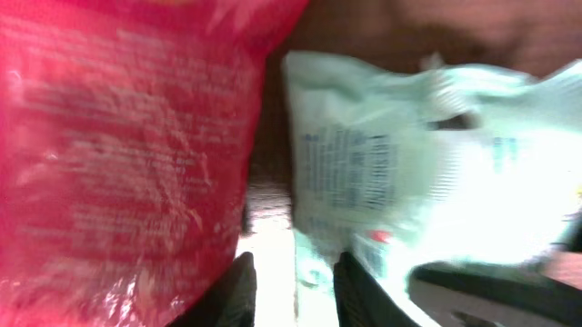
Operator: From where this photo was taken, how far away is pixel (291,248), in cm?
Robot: 10.8
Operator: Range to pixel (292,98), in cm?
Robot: 8.8
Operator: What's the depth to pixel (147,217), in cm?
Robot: 9.3
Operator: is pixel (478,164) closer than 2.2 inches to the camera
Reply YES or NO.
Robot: NO
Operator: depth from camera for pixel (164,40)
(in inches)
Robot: 3.2
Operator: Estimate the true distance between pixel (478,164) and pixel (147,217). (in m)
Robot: 0.098
